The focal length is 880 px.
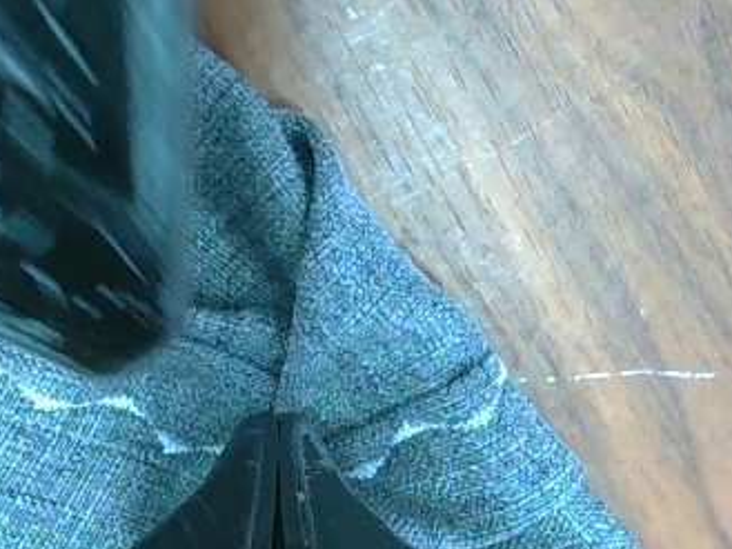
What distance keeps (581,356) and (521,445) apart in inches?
1.00

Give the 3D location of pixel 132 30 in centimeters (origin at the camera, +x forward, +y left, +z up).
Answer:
(6.5, 1.7, 1.8)

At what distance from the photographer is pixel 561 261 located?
15.9cm

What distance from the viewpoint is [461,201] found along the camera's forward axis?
153 millimetres

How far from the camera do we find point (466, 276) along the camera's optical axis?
0.16 m

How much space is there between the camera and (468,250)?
15.6cm

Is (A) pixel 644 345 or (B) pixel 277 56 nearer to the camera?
(B) pixel 277 56

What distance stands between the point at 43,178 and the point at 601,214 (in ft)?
0.36

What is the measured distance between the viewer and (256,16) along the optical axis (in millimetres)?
140

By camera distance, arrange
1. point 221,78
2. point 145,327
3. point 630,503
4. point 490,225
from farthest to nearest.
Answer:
point 630,503 → point 490,225 → point 221,78 → point 145,327

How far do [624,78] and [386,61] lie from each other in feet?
0.13

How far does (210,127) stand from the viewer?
134mm

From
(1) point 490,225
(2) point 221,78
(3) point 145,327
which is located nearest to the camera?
(3) point 145,327

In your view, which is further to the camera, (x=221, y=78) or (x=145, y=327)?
(x=221, y=78)

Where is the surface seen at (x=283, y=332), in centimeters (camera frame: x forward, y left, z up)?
(14.2, 1.4, -0.9)

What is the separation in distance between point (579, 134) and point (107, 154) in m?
0.10

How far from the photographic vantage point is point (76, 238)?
75 mm

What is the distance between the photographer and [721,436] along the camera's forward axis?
0.17 m

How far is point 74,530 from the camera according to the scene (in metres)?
0.14

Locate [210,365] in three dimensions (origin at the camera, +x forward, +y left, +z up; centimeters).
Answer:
(14.0, 2.5, -1.5)

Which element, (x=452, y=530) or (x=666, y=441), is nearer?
(x=452, y=530)

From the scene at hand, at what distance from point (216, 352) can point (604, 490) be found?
8.4 cm

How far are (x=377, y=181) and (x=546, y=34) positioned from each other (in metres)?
0.04
